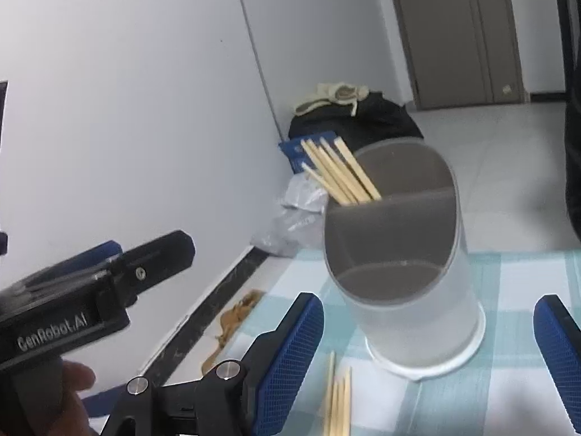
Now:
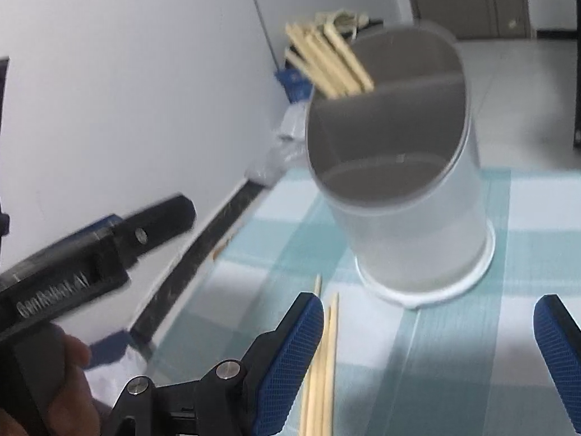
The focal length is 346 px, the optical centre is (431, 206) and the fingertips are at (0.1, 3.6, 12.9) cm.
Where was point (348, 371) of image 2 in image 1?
[362, 433]
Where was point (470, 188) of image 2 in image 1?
[464, 278]
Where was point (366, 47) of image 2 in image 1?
[371, 159]
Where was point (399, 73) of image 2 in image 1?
[401, 186]
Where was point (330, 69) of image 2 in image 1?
[340, 178]
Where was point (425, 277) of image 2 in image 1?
[426, 355]
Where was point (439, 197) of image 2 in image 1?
[436, 296]
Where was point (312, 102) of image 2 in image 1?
[327, 210]
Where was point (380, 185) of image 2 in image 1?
[387, 286]
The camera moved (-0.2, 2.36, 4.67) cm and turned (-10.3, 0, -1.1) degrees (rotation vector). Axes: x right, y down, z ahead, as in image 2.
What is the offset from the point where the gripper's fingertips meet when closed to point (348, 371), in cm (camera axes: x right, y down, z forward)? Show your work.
Match in image 1: (362, 433)
Lens distortion: too large to triangulate
Depth ≈ 22.0 cm
Right of the camera ≈ -5.8 cm
Down from the camera ≈ 11.6 cm
From the fingertips = (right, down, depth) - fingertips = (-5.8, 11.6, 22.0) - (0.1, 3.6, 12.9) = (-5.9, 8.0, 9.1) cm
Is that point where the fingertips would close? no
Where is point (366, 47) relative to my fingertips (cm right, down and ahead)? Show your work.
Match in image 1: (371, 159)
Lens distortion: too large to triangulate
Depth ≈ 23.2 cm
Right of the camera ≈ -4.8 cm
Down from the camera ≈ -11.7 cm
From the fingertips = (right, down, depth) - fingertips = (-4.8, -11.7, 23.2) - (0.1, 3.6, 12.9) = (-4.9, -15.3, 10.3) cm
Is that point where the fingertips would close? no
